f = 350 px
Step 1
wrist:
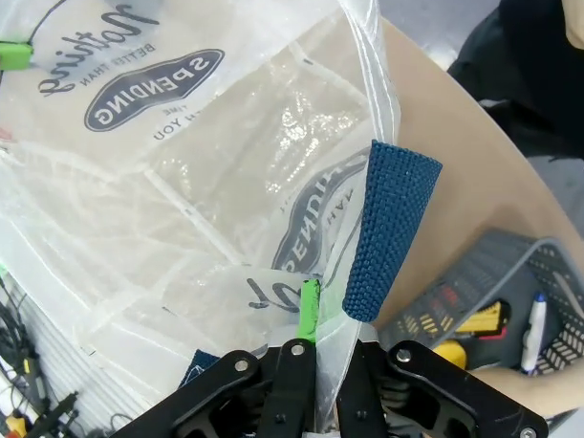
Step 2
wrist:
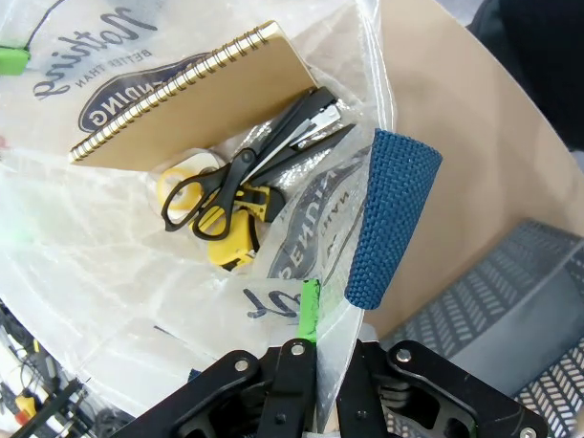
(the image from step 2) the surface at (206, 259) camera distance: 33.8 cm.
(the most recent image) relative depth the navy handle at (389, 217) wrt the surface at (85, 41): -7.2 cm.
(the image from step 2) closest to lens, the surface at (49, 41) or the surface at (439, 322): The surface at (49, 41).
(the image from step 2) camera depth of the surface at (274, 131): 30.9 cm.
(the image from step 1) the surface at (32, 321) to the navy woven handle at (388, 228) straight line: 90.5 cm.
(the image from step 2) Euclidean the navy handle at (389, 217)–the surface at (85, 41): 20.7 cm.
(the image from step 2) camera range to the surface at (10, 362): 70.5 cm.
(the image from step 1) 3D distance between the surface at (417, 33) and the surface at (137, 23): 126.9 cm.
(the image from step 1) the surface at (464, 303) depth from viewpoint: 28.0 cm.
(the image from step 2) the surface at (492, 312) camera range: 24.3 cm.
